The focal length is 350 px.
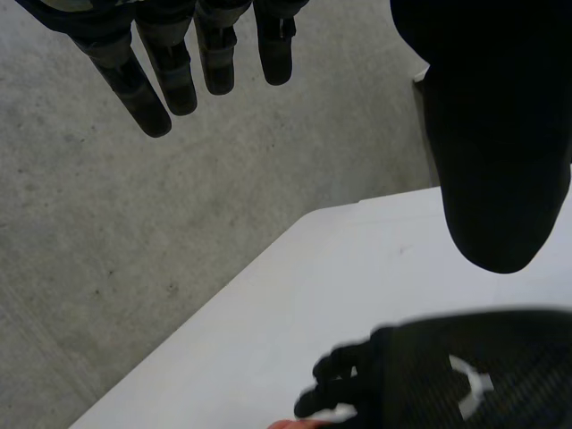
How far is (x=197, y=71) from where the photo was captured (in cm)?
74.4

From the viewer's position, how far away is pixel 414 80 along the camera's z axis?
1.441 meters
